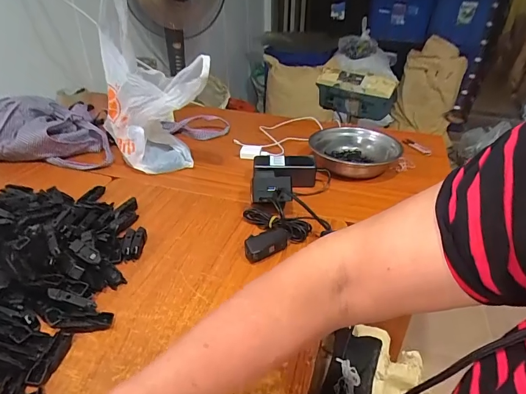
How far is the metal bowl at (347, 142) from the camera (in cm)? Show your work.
Edge pixels: (309, 146), (402, 146)
Actual size ~ 20.6 cm
Apparent size = 402 - 309 = 93 px
Focal length ~ 360 px
Distance = focal length * actual size / apparent size = 360 * 20.6 / 93 = 79.7 cm
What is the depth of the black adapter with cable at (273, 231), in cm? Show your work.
Edge pixels: (245, 239), (305, 239)
Actual size ~ 9.9 cm
Apparent size = 305 - 245 = 60 px
Distance = focal length * actual size / apparent size = 360 * 9.9 / 60 = 59.4 cm
